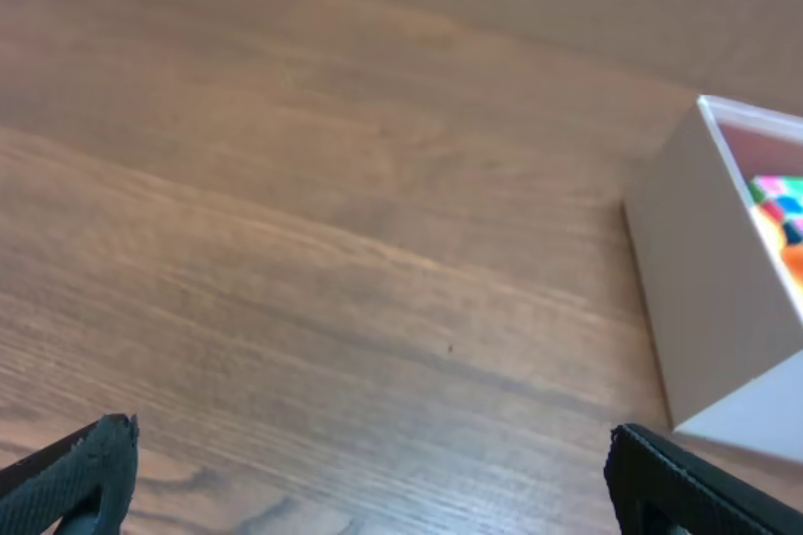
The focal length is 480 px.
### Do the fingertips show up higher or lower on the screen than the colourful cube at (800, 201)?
lower

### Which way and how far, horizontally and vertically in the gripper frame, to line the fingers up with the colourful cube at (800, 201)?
276 mm right and 24 mm down

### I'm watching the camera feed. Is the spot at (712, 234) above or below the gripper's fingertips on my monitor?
above

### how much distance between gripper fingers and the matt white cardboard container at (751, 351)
207 mm

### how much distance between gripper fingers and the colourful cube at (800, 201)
358 mm

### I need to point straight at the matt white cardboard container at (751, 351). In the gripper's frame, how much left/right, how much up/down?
169 mm right and 55 mm down

